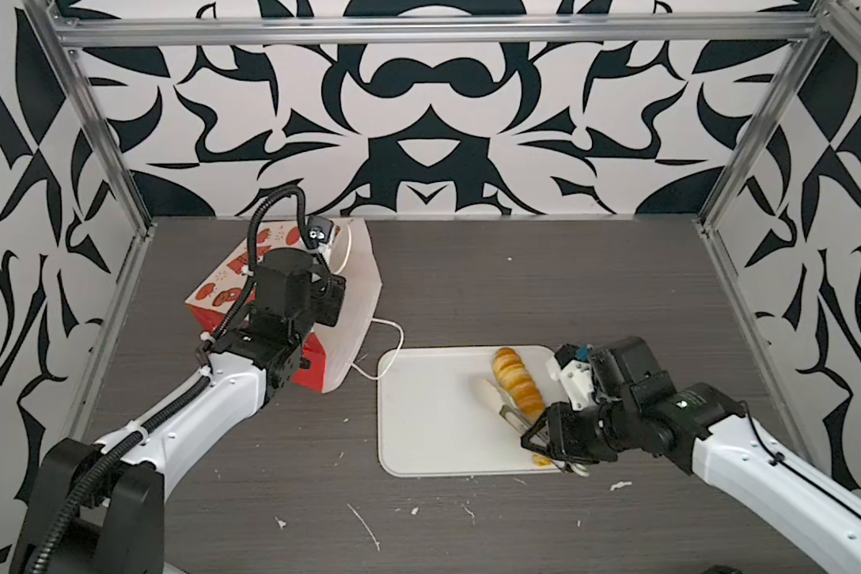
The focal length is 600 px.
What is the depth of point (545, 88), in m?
1.06
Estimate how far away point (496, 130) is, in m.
1.12
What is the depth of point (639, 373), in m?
0.65
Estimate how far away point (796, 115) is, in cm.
101.8
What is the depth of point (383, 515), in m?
0.86
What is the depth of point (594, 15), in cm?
95.4
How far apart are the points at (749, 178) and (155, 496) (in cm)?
116.0
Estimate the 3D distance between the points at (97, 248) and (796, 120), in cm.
126.0
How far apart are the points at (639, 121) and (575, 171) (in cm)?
14.8
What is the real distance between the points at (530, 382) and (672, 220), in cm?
53.5
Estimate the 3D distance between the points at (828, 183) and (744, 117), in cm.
20.8
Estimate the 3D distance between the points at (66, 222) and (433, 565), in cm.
81.0
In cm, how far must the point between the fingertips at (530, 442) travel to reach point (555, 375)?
10.3
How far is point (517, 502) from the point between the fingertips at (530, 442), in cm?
12.0
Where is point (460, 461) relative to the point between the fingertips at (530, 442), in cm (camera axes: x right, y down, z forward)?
-8.7, 5.2, 8.3
